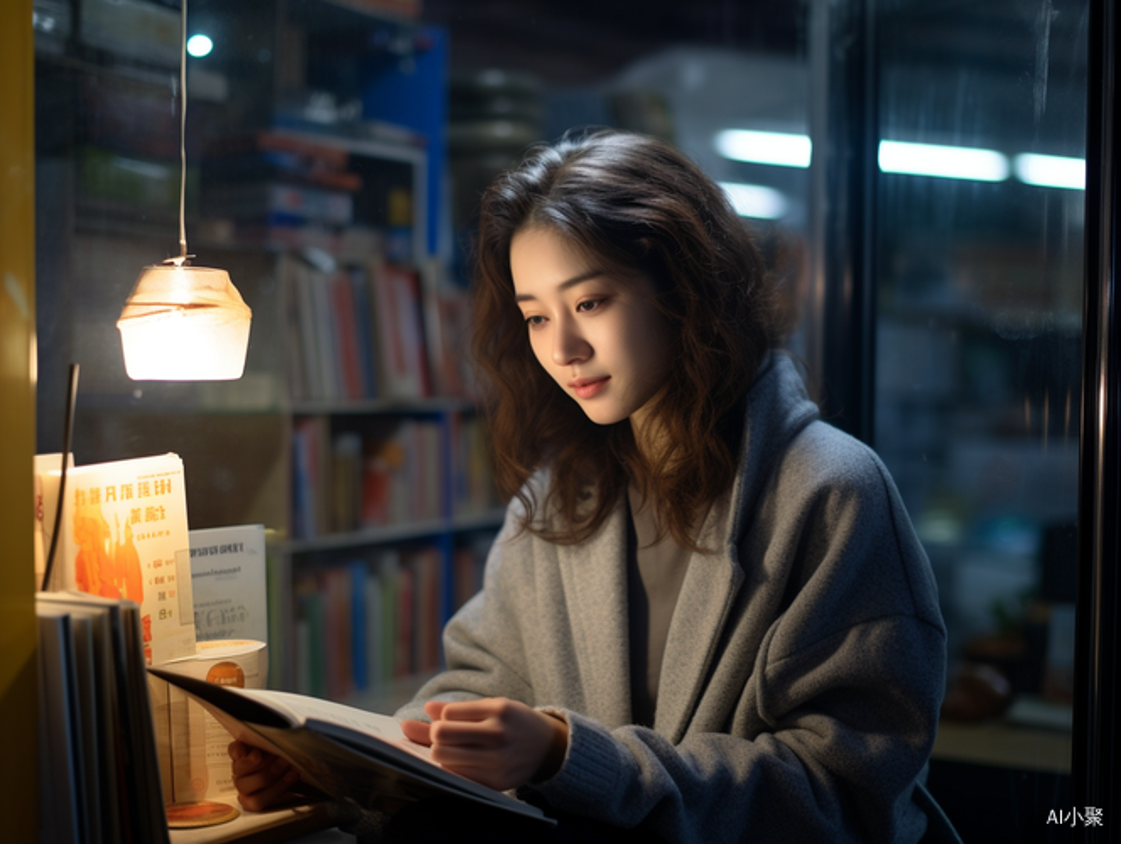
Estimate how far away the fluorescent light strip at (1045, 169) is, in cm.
134.2
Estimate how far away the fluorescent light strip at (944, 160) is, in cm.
169.6
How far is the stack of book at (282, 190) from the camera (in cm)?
226.0
